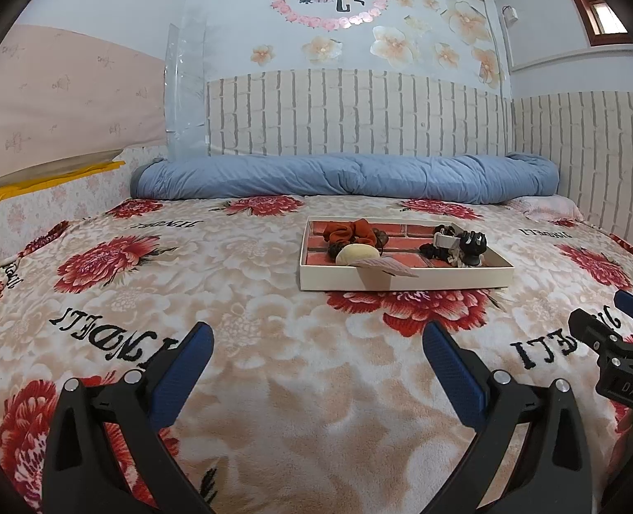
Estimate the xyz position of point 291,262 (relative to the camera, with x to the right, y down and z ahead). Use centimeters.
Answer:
(-3.9, 0.9, 40.1)

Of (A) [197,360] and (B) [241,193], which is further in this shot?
(B) [241,193]

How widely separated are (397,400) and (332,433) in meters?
0.06

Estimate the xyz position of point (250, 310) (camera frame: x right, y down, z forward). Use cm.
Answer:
(-7.6, 6.1, 28.3)

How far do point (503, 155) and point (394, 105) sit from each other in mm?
762

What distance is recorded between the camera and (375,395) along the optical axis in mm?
176

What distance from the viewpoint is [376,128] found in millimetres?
1184

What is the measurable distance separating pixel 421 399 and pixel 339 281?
178mm

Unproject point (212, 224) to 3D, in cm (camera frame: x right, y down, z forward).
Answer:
(-25.8, -8.0, 59.2)

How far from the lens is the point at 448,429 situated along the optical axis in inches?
5.26

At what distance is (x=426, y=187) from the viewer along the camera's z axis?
0.86 meters

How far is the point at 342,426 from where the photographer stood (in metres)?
0.15

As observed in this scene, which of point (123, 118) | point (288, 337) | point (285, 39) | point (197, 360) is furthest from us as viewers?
point (285, 39)

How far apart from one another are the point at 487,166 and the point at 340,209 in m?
0.70

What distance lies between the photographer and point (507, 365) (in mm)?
181

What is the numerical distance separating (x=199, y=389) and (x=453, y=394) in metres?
0.18

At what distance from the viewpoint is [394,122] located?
1164 millimetres

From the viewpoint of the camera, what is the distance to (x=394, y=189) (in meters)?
0.87

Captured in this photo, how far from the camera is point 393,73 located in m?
1.05

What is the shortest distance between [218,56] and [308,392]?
62.39 inches

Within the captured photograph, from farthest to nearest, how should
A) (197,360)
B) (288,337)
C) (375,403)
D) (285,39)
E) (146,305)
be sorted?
1. (285,39)
2. (146,305)
3. (288,337)
4. (375,403)
5. (197,360)

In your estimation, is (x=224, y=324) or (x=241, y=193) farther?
(x=241, y=193)

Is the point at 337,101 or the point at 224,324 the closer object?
the point at 224,324
